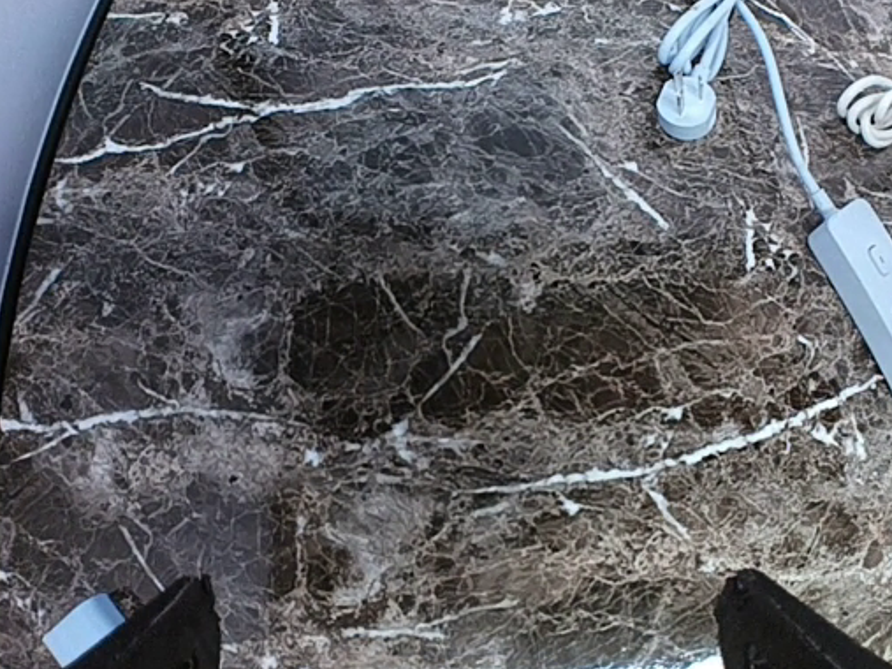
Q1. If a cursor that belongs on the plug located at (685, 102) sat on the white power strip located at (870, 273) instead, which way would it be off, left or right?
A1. Right

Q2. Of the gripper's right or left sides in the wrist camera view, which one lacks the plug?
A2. Left

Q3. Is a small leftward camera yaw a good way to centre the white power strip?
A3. No

